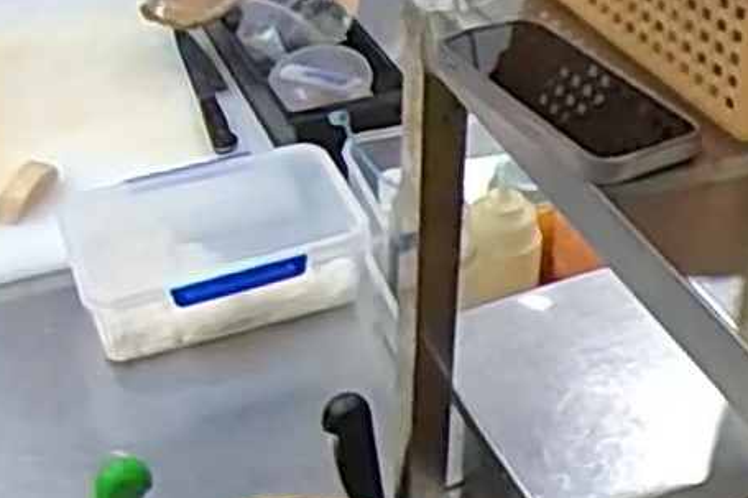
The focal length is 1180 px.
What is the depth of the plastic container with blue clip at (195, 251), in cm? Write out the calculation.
Endpoints: (75, 286), (364, 215)
Actual span ≈ 27.8 cm
Span in the image = √((364 - 75)² + (286 - 215)²) = 298 px
Distance from the camera = focal length · actual span / span in the image = 1180 · 27.8 / 298 = 110.1 cm
